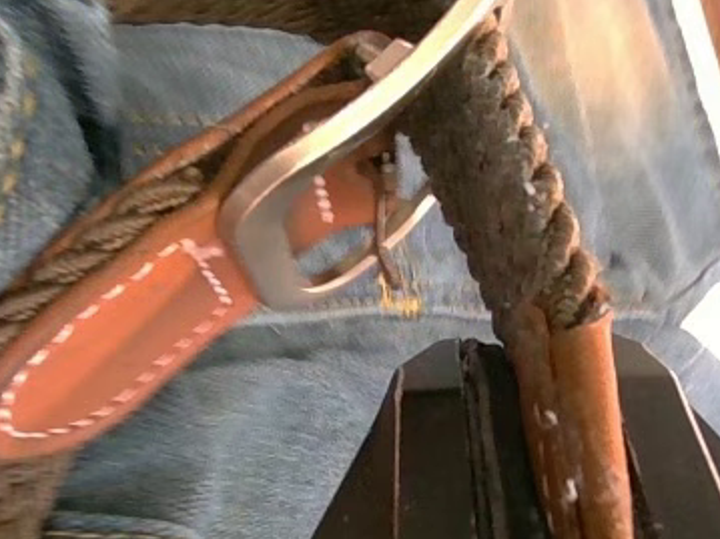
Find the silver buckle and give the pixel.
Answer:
[376, 153]

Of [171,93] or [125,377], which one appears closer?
[125,377]

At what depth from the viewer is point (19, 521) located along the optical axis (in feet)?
0.367

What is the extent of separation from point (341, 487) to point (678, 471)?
2.8cm

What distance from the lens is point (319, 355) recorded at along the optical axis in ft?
0.596

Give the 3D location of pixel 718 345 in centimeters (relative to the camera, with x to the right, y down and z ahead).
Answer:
(18.4, 3.8, 38.9)

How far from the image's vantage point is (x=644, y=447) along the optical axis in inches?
2.49

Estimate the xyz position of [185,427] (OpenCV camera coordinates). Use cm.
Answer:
(-3.3, 3.0, 15.2)

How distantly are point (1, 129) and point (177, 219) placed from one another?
24 mm

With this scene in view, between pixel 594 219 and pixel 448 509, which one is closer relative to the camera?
pixel 448 509

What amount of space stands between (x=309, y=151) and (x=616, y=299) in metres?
0.232

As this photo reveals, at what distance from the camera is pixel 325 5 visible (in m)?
0.132

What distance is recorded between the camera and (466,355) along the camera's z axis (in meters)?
0.081

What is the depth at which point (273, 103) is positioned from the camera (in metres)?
0.087

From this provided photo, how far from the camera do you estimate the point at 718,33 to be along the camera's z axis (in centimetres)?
49.1

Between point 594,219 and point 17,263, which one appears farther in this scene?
point 594,219

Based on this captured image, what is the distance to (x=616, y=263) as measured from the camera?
303 millimetres

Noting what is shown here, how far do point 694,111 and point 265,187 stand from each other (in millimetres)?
399
